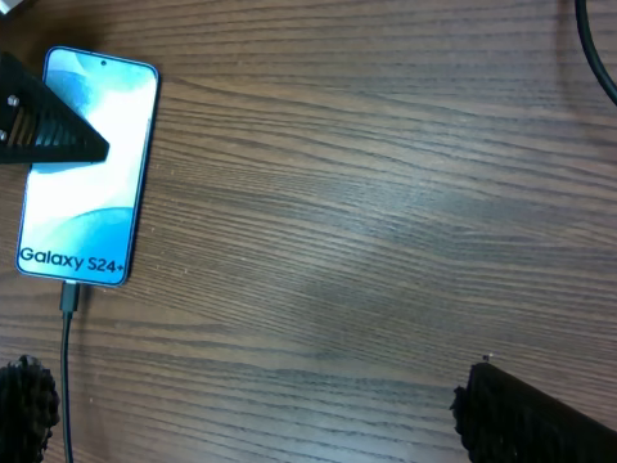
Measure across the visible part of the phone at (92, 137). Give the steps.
True size ≈ 15.7 cm
Opposite edges: (70, 280), (105, 56)
Size in pixels = √((105 - 70)² + (280 - 56)²) = 227 px
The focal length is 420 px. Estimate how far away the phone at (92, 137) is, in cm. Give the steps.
Depth = focal length × true size / size in pixels = 420 × 15.7 / 227 = 29.0 cm
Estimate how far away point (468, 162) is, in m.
0.243
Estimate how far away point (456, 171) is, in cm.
24.4
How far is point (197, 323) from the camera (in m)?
0.288
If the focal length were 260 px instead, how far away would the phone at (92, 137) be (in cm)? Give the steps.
Depth = focal length × true size / size in pixels = 260 × 15.7 / 227 = 18.0 cm
